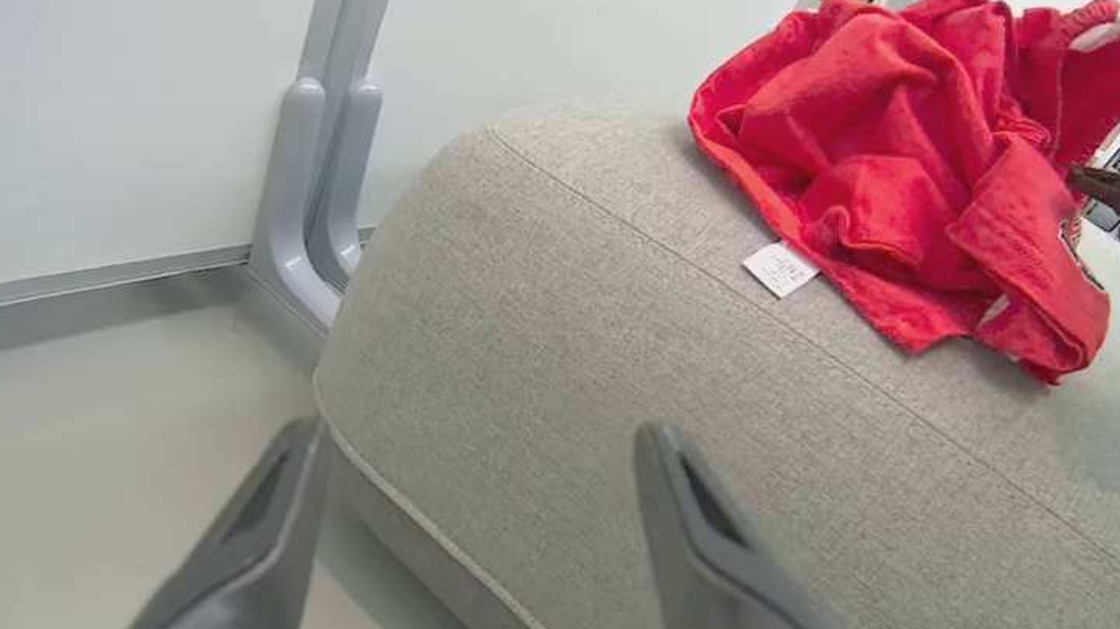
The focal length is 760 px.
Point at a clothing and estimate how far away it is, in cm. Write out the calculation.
Position in the image: (898, 128)
Endpoints: (691, 108), (1065, 187)
Apparent size = √((1065 − 691)² + (187 − 108)²) = 382 px
Physical size ≈ 17.9 cm
Distance from the camera = focal length × physical size ÷ apparent size = 760 × 17.9 ÷ 382 = 35.6 cm
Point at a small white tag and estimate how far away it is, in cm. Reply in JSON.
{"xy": [774, 263], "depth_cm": 35.6}
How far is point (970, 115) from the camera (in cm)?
34.0
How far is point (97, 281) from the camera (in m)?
0.597
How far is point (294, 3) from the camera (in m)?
0.570
